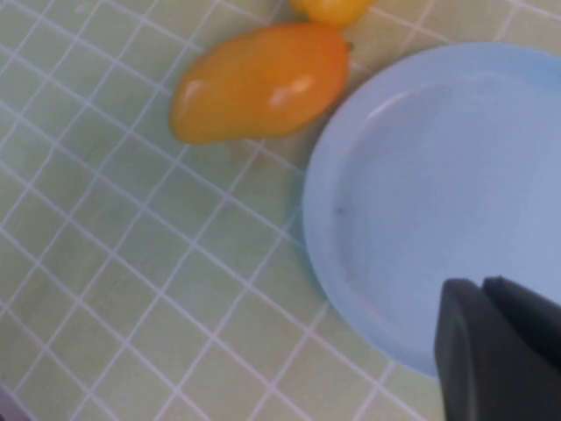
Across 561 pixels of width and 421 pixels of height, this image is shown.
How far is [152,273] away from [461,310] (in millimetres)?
297

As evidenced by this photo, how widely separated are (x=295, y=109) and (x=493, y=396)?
0.886 ft

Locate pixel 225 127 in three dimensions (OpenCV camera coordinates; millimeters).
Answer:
(-33, -59, 330)

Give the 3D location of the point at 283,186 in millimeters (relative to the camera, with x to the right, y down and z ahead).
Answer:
(3, -24, 351)

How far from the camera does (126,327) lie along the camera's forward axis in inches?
14.51

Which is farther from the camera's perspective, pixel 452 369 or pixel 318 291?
pixel 318 291

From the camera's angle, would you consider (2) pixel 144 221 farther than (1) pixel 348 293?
Yes

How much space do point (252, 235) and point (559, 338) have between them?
0.267 meters

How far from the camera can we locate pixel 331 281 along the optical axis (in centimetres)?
31.4

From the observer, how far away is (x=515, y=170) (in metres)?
0.312

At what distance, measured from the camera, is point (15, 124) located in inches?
17.64

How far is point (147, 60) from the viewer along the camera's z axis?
0.421 metres

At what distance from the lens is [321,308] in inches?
12.96

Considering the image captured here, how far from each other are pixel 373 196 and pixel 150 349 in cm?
18.0

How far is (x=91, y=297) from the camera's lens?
0.383m

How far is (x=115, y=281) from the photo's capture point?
38.0cm

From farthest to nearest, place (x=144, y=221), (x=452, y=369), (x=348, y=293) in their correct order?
(x=144, y=221) > (x=348, y=293) > (x=452, y=369)
